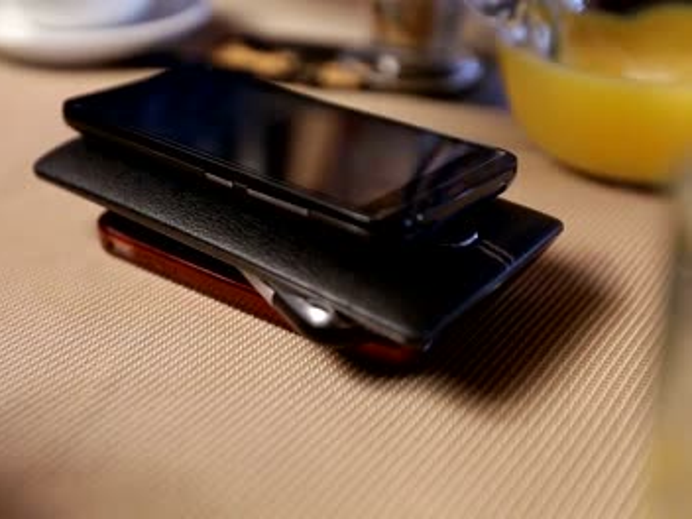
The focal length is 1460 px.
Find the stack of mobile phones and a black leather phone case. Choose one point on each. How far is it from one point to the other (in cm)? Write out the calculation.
Stack of mobile phones: at (299, 207), depth ~ 41.1 cm
Black leather phone case: at (311, 246), depth ~ 41.2 cm
Gap across the image ~ 1.2 cm
Depth gap = 41.2 - 41.1 = 0.1 cm
Straight-line distance = sqrt(gap across the image**2 + depth gap**2) = sqrt(1.2**2 + 0.1**2) = 1.2 cm
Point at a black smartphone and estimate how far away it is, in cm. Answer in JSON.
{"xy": [295, 148], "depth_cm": 44.1}
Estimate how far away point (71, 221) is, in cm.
49.2
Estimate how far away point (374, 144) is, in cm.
44.4
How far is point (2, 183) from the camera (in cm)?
51.8
